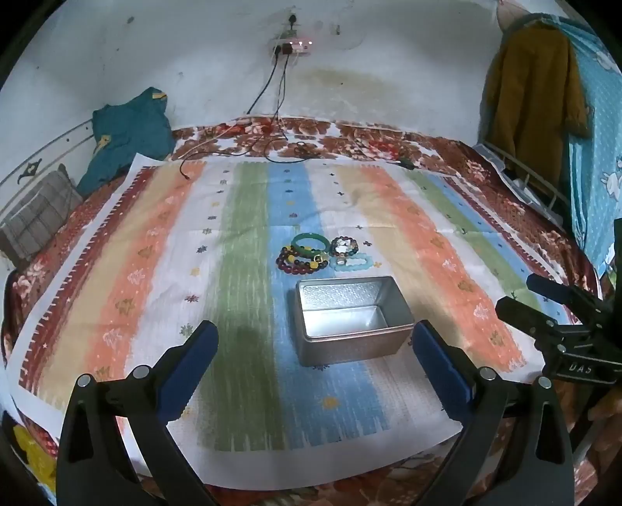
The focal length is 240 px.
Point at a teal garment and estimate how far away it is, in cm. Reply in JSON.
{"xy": [135, 127], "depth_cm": 67.6}
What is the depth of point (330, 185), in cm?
67.8
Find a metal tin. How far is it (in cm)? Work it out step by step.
Position in the image: (346, 318)
Edges: (351, 277), (355, 360)
Span in pixels = sqrt((355 - 351)^2 + (360 - 277)^2) = 83 px
Physical span ≈ 11.3 cm
Depth = focal length * physical span / span in pixels = 240 * 11.3 / 83 = 32.7 cm
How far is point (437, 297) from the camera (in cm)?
40.0
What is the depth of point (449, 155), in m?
1.011
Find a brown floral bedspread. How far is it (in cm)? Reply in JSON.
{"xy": [368, 141], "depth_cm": 96.8}
